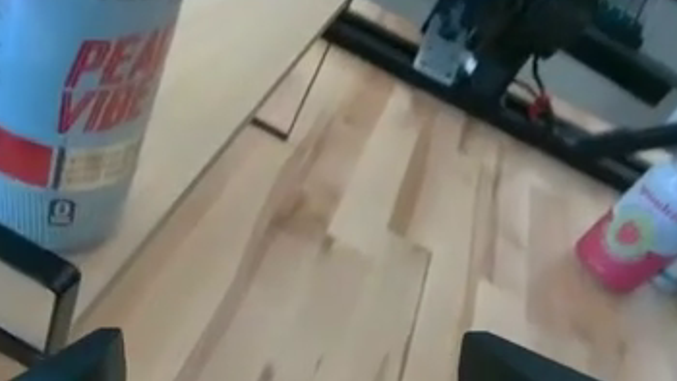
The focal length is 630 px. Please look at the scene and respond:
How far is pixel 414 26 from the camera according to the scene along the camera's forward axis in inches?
35.19

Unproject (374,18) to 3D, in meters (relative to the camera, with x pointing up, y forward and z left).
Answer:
(0.223, 0.859, -0.042)

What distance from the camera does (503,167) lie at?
0.717 m

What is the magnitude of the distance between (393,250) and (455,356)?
10.4 cm

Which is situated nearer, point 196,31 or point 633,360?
point 196,31

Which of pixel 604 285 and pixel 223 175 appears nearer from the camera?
pixel 223 175

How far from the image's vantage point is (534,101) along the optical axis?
0.806 metres

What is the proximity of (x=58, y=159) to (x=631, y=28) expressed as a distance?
1015mm

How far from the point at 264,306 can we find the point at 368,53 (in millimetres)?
437

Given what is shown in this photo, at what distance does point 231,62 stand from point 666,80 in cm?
85.7

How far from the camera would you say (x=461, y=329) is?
0.490 meters

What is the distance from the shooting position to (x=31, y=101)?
159mm

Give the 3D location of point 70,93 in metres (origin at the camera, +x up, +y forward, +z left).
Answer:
(0.026, 0.160, 0.071)

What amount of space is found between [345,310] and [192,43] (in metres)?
0.216

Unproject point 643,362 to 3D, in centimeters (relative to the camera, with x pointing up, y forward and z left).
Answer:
(-14.5, 55.5, -25.1)

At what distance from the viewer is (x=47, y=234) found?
19.1 centimetres

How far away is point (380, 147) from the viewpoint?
0.640 m

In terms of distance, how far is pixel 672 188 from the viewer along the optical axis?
566 millimetres

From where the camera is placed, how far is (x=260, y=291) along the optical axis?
0.431 m

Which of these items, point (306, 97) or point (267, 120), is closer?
point (267, 120)

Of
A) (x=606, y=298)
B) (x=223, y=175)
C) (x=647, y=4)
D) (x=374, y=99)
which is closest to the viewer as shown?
(x=223, y=175)

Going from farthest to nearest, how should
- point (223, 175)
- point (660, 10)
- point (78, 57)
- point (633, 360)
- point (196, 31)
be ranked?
point (660, 10), point (633, 360), point (223, 175), point (196, 31), point (78, 57)
